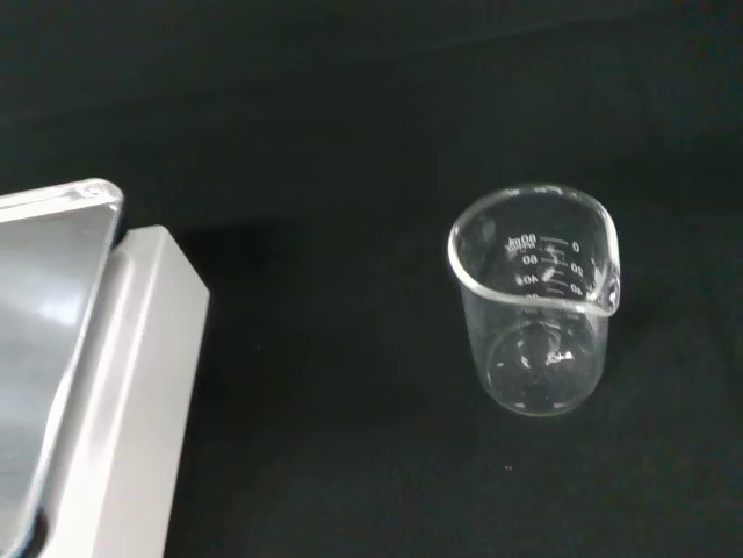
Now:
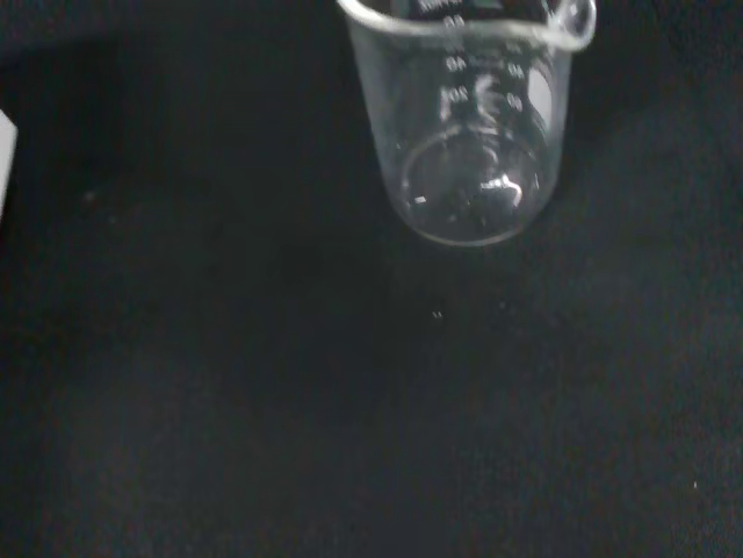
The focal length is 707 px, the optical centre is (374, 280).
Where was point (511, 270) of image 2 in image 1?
[566, 438]
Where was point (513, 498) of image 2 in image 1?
out of view
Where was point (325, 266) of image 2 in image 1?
[428, 420]
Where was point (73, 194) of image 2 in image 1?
[247, 346]
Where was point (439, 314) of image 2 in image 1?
[509, 467]
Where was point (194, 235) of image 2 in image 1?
[333, 386]
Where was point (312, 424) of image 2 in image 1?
[415, 542]
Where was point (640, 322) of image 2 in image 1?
[659, 489]
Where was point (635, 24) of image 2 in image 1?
[671, 250]
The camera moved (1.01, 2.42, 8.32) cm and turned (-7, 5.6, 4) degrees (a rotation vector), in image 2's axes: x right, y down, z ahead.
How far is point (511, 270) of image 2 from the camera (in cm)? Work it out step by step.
Match in image 1: (566, 438)
Lens distortion: small
Without the rotation = (566, 438) rotated by (7, -5.6, -4) degrees = (498, 336)
Shift in y = 336 - 270 = 66 px
Pixels from centre = 336 - 280 = 56 px
Depth = (focal length * move down - pixels from centre * move ahead) / shift = (707 * 2.42 - 56 * 8.32) / 66 = (1710.94 - 465.92) / 66 = 1245.02 / 66 = 18.9 cm
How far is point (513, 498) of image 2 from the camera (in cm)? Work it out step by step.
Match in image 1: out of view, so can't triangulate
Estimated depth ~ 16.4 cm
